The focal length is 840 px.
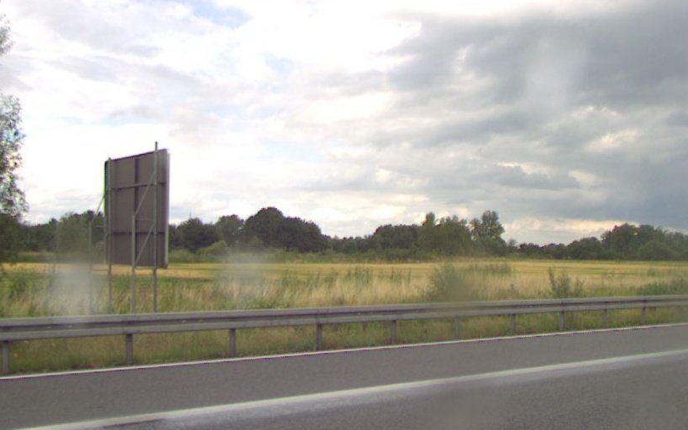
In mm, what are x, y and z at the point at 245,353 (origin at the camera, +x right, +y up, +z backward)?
(-1734, -2335, -14553)

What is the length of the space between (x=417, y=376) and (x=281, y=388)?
6.84 feet

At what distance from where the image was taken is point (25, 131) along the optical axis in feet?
51.5

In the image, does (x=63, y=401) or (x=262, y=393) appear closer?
(x=63, y=401)

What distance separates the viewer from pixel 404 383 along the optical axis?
10.4m

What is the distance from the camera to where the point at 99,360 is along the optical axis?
12.9m

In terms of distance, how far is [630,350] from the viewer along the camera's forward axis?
14707mm

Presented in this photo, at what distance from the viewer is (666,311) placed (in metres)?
26.3

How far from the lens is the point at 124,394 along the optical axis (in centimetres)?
923

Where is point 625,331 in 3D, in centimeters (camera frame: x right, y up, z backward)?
(628, -252, -1919)

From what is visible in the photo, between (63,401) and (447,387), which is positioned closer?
(63,401)

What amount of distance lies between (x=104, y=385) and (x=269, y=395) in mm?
2175

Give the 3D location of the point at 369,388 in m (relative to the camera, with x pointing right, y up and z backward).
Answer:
(0.30, -2.01, -10.04)

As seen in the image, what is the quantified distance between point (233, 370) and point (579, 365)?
502 centimetres

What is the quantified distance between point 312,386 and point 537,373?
3.28m

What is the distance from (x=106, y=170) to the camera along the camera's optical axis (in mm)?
20095

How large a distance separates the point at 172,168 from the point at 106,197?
3.47m

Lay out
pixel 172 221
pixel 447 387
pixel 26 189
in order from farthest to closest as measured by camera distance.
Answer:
pixel 172 221
pixel 26 189
pixel 447 387

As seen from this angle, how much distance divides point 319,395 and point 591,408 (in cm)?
291

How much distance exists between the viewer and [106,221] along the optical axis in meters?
20.0

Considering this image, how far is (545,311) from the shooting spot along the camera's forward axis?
21.8 meters

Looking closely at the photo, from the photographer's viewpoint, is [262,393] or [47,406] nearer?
[47,406]

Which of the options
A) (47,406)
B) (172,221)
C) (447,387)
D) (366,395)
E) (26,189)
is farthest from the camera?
(172,221)
